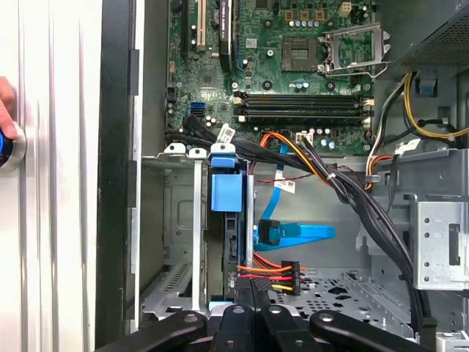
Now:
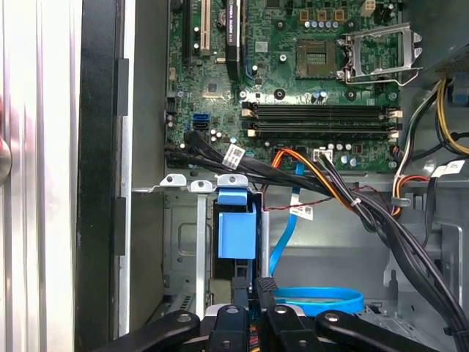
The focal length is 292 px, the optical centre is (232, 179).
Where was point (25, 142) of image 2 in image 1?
[38, 129]
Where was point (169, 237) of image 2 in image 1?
[169, 213]
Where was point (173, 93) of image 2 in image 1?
[172, 84]
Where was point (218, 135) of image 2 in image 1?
[213, 120]
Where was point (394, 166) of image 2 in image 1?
[368, 149]
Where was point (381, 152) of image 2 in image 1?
[357, 137]
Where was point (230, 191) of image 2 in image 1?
[221, 156]
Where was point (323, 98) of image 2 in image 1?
[305, 89]
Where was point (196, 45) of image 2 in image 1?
[193, 42]
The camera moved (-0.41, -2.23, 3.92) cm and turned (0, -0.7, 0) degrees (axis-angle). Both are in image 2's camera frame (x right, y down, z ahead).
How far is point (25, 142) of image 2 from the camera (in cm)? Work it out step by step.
Match in image 1: (38, 129)
Lens distortion: small
Corrected for the turn = (38, 129) rotated by (0, 0.7, 0) degrees = (43, 129)
Disparity in x = 43 - 25 = 18 px
Pixels from centre = 43 - 232 = -189 px
Depth = (focal length · move right - pixels from centre · move ahead) / disparity = (292 · (-0.41) - (-189) · 3.92) / 18 = (-119.72 - (-740.88)) / 18 = 621.16 / 18 = 34.5 cm
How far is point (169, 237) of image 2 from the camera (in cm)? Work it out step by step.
Match in image 1: (169, 213)
Lens distortion: small
Corrected for the turn = (169, 213) rotated by (0, 0.7, 0) degrees = (173, 213)
Disparity in y = 213 - 237 = -24 px
Pixels from centre = 213 - 179 = 34 px
Depth = (focal length · move down - pixels from centre · move ahead) / disparity = (292 · (-2.23) - 34 · 3.92) / (-24) = (-651.16 - 133.28) / (-24) = -784.44 / (-24) = 32.7 cm
